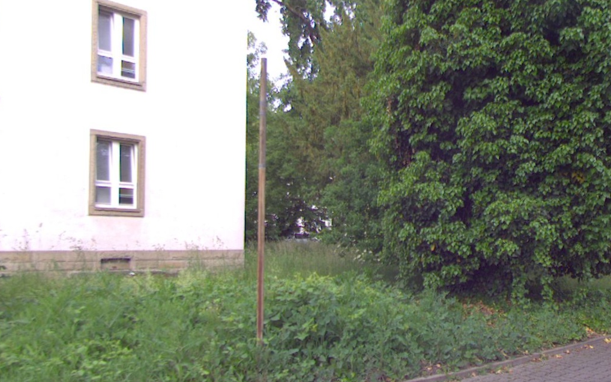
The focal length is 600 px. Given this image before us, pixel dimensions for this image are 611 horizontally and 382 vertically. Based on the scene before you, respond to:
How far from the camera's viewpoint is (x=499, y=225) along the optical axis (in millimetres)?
8268

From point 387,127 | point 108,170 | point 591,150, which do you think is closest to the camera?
point 591,150

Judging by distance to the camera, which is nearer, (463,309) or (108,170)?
(463,309)

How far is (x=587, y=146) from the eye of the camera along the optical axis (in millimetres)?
8120

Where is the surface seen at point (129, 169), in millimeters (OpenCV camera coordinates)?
(-5016, -579, 17957)

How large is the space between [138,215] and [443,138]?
11.0 m

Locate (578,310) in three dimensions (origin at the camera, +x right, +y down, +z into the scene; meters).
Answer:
(4.18, 1.75, 8.65)

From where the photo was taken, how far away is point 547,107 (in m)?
8.22

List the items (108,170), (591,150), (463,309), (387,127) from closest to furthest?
(591,150)
(463,309)
(387,127)
(108,170)

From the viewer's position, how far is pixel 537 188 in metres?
8.44

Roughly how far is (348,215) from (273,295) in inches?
247

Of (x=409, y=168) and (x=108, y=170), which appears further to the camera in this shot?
(x=108, y=170)

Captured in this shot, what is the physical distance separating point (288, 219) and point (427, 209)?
133 feet

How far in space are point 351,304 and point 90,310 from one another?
2720mm

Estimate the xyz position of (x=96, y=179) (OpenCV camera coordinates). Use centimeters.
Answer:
(-571, -27, 1724)

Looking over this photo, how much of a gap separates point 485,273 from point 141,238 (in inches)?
446

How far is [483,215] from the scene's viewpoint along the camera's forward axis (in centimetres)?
870

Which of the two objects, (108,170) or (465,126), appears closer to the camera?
(465,126)

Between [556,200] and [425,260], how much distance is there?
2133 millimetres

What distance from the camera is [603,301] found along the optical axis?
32.0ft

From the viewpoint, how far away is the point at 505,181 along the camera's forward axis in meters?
8.68

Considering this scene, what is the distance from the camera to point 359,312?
5831mm

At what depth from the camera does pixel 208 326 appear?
6.28 metres
